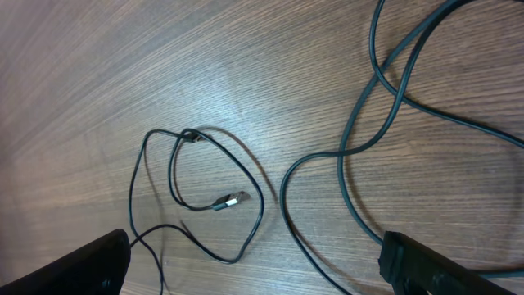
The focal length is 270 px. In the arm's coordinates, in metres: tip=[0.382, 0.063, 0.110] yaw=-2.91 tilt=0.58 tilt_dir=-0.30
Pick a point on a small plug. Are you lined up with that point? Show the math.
Small plug: at (230, 200)
Where the gripper would land: (338, 173)
Error right in the picture ≈ -0.098 m
Error up in the picture ≈ -0.038 m
Picture right, in the arm's axes = (cos(yaw), sin(yaw)) = (cos(-2.91), sin(-2.91)) = (-0.973, -0.230)
Picture up, in the arm's axes = (-sin(yaw), cos(yaw)) = (0.230, -0.973)
Move = error right * picture right + error up * picture up = -0.098 * (-0.973, -0.230) + (-0.038) * (0.230, -0.973) = (0.087, 0.060) m
Target = tip + move = (0.382, 0.063) + (0.087, 0.060) = (0.469, 0.123) m
Distance to move = sqrt(0.087^2 + 0.060^2) = 0.106 m
Lined up (within 0.02 m)? 0.106 >= 0.02, so no
